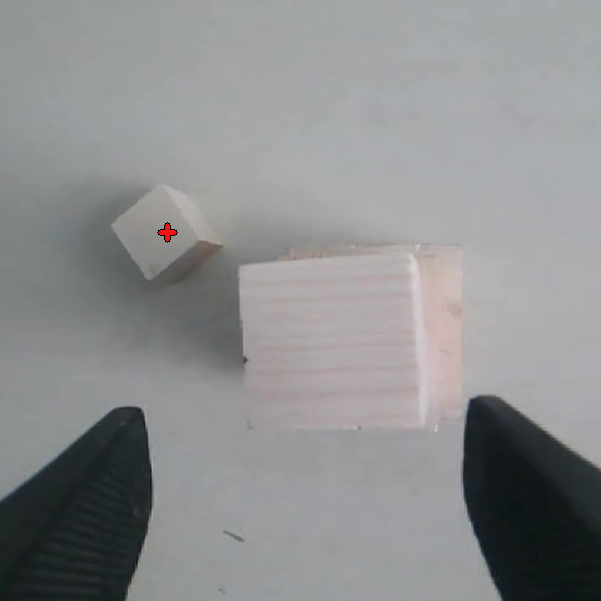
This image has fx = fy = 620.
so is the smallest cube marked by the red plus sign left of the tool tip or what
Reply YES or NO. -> YES
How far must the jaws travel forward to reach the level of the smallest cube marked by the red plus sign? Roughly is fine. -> Around 0.24 meters to go.
